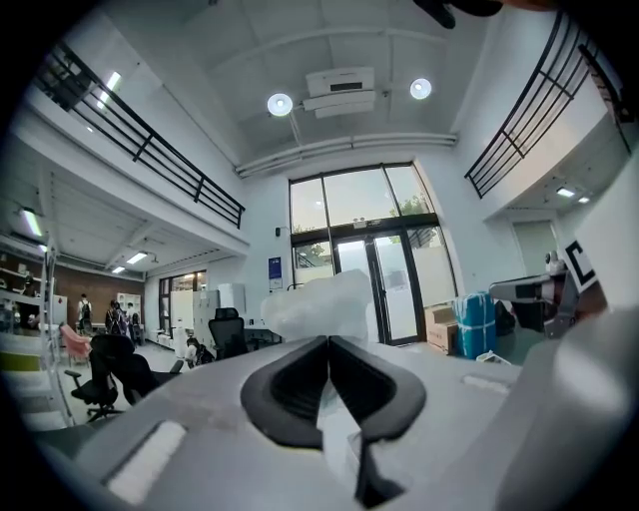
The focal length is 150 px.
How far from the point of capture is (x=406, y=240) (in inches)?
110.47

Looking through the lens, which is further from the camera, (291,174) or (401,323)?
(291,174)

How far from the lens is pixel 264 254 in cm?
297.4

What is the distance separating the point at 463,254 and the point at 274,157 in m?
4.56

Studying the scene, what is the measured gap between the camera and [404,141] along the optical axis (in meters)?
2.75

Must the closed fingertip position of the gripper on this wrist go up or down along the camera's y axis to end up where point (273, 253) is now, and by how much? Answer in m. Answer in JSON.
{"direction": "up", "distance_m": 0.188}

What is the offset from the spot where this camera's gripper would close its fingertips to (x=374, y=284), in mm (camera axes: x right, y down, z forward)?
(964, 428, 2653)

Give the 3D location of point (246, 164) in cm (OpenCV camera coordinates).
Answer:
(-189.9, -234.3, 308.1)

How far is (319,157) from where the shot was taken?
10.474 feet

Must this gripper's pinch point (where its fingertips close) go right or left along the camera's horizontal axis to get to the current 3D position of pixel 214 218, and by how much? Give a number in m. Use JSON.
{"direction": "left", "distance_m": 1.829}

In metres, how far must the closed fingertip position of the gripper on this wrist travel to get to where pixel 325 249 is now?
2.97

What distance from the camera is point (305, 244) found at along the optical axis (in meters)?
3.15

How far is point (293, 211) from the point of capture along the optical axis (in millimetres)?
3372

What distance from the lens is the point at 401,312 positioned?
257.7 centimetres

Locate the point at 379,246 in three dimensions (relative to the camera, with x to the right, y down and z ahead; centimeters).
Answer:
(112.3, -27.5, 290.5)

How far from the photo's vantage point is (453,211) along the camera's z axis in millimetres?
2494

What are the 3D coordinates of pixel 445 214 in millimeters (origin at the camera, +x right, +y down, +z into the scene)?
(2491, -936, 2517)

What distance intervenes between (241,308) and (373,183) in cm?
399.4

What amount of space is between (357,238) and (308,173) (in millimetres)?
2092

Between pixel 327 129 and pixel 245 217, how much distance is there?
305.6 centimetres

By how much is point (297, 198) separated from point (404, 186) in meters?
2.58

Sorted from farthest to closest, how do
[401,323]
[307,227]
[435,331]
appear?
[307,227] → [401,323] → [435,331]

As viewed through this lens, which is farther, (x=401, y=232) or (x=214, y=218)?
(x=401, y=232)

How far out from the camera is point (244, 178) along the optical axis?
11.204 feet

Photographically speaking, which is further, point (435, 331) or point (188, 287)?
point (188, 287)

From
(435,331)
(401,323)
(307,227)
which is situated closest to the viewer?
(435,331)

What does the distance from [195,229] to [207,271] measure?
1809mm
